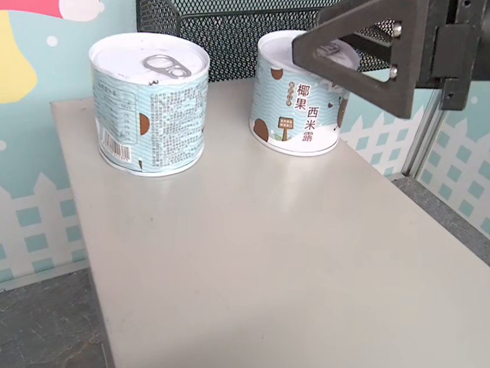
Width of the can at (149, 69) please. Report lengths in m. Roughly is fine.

Around 0.07 meters.

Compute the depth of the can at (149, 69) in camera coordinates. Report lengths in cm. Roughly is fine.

Around 24 centimeters.

